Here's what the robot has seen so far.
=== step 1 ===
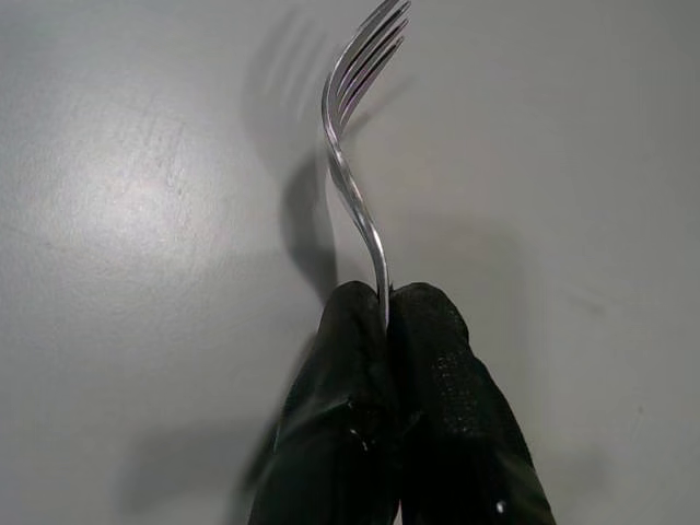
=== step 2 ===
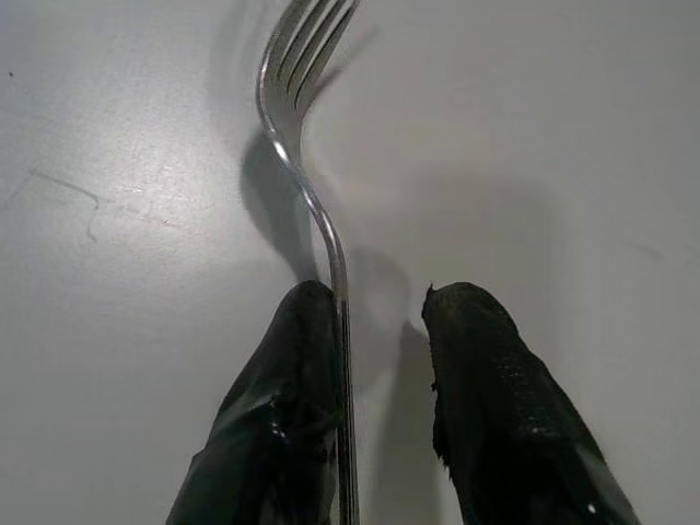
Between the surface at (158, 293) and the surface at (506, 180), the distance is 10.1cm.
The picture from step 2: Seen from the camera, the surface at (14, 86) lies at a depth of 9.8cm.
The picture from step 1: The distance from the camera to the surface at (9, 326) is 8.8cm.
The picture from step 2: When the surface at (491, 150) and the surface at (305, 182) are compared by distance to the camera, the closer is the surface at (305, 182).
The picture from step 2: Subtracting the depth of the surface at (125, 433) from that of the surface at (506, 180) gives 4.3cm.
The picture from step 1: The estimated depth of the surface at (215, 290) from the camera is 10.3cm.
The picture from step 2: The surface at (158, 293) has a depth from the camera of 9.8cm.
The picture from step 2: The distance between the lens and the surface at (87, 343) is 9.2cm.
